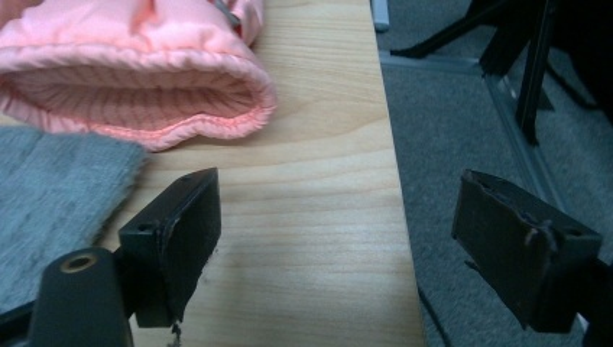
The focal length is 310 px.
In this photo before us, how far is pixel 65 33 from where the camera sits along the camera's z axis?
0.100 meters

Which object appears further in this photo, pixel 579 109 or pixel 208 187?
pixel 579 109

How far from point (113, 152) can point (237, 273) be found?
6.5 centimetres

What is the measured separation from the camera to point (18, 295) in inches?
3.37

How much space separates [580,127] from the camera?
1.067m

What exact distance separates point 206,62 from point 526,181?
108.2 centimetres

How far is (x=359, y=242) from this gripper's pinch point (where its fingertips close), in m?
0.021

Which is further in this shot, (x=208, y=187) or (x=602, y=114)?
(x=602, y=114)

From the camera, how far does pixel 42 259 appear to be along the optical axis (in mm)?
98

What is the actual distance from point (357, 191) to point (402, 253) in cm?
3.0

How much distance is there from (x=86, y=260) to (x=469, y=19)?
127.4cm

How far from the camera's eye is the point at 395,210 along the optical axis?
0.412 ft

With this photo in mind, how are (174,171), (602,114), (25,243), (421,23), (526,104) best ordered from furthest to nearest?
1. (421,23)
2. (602,114)
3. (526,104)
4. (174,171)
5. (25,243)

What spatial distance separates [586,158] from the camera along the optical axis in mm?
989

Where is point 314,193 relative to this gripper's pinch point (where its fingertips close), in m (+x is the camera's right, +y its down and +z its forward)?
(-0.005, -0.001, 0.016)

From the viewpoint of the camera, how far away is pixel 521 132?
104.1 centimetres

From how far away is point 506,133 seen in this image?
1.035 meters

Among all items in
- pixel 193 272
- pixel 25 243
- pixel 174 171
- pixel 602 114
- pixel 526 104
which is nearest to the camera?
pixel 193 272

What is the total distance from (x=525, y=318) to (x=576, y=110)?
1424 millimetres

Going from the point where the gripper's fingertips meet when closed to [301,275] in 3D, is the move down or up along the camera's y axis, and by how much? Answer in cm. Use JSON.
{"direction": "down", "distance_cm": 2.7}

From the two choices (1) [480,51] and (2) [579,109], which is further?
(1) [480,51]

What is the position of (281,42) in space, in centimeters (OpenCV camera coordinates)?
(-1.4, -7.7, 18.4)

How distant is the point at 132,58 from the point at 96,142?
0.042 metres

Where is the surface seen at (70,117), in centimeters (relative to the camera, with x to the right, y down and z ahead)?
(-9.3, -2.2, 12.3)

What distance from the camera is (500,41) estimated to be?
1.094 metres

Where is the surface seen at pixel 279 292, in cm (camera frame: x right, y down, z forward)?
(-0.9, 4.0, 10.5)

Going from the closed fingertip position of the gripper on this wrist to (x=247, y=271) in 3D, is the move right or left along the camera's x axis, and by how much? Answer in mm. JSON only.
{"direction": "left", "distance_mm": 29}
